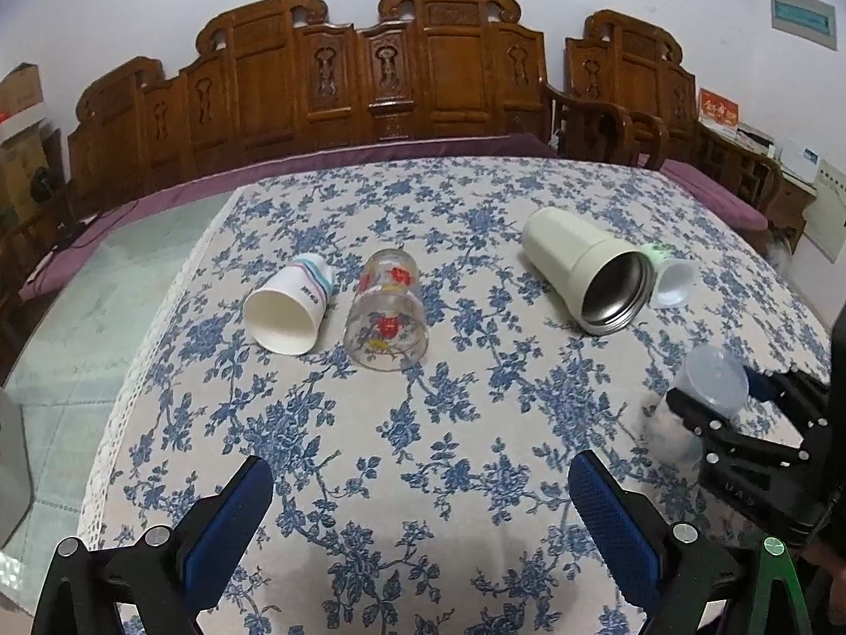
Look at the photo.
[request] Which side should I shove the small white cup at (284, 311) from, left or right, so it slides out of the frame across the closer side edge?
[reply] Right
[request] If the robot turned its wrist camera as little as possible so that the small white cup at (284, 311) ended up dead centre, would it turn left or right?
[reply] Left
